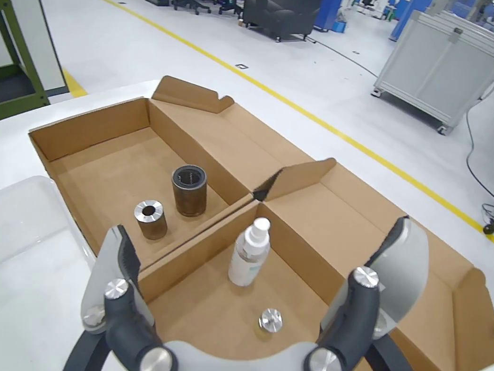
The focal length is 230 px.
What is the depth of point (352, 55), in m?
3.482
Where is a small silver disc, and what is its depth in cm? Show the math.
Pixel: (271, 321)
Edges: (258, 320), (282, 320)
Size in pixels = 282 - 258 = 24 px
True size ≈ 2.7 cm
Distance = focal length · true size / size in pixels = 230 · 2.7 / 24 = 25.9 cm
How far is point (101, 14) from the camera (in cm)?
262.6
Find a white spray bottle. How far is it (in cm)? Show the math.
Pixel: (249, 256)
Edges: (234, 244), (266, 258)
Size in pixels = √((266 - 234)² + (258 - 244)²) = 35 px
True size ≈ 3.9 cm
Distance = focal length · true size / size in pixels = 230 · 3.9 / 35 = 25.6 cm
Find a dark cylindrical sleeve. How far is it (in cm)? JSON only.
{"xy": [188, 189], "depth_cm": 32.3}
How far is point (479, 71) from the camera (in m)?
1.818
